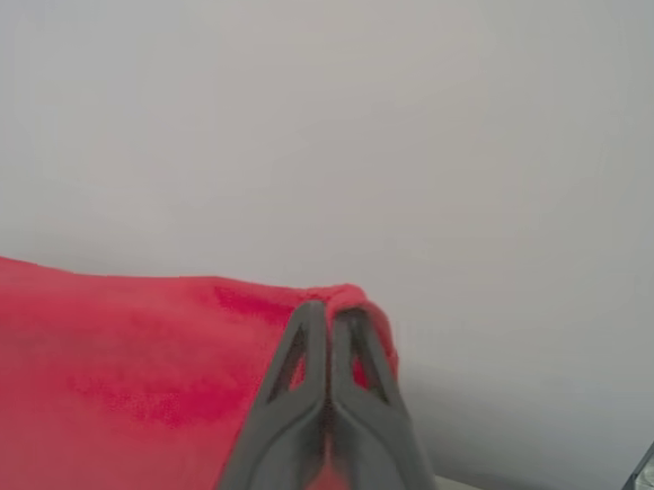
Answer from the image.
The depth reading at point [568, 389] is 21 inches.
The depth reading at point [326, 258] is 21 inches.
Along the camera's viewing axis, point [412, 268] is 20 inches out.
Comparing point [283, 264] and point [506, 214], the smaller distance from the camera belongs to point [506, 214].
